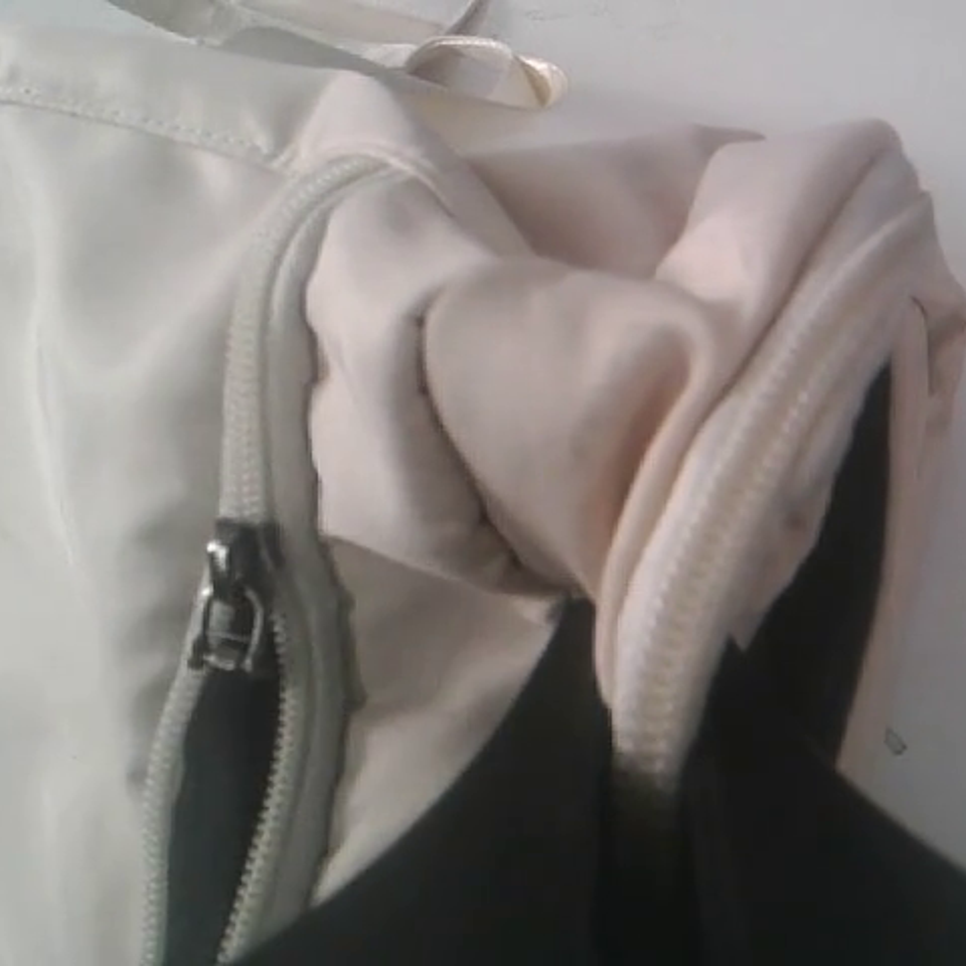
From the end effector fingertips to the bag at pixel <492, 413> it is 4.0 cm.
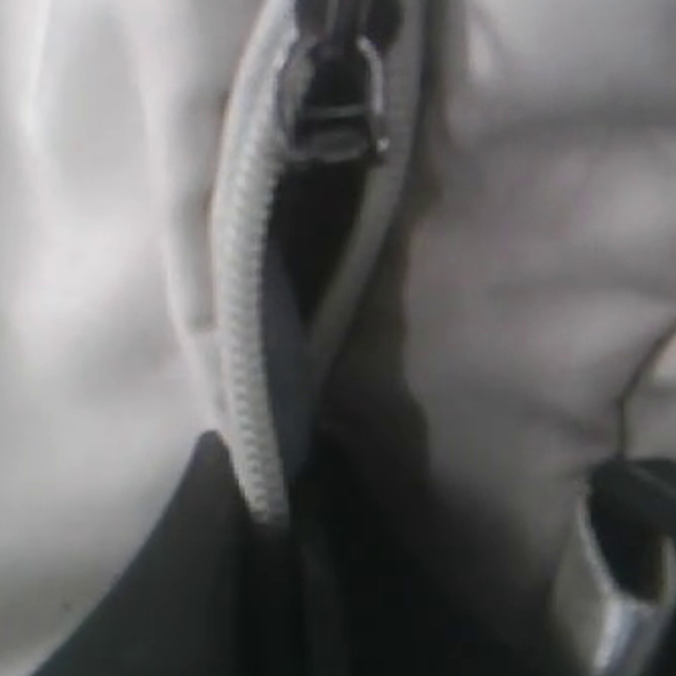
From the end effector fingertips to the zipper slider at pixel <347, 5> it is 6.3 cm.
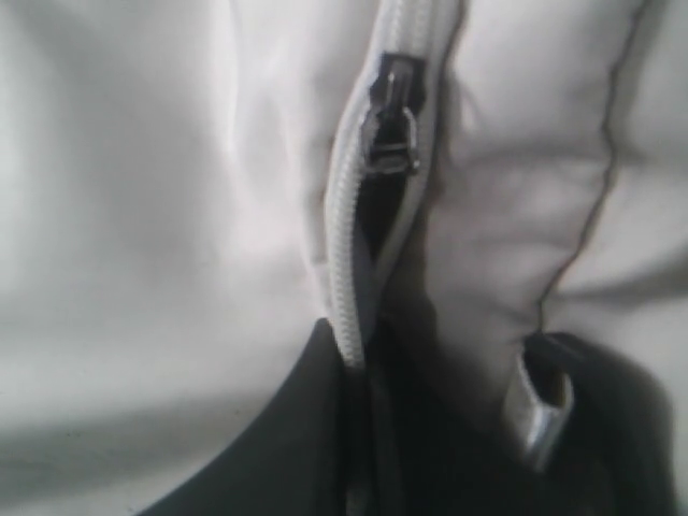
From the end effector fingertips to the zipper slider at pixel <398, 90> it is 6.3 cm.
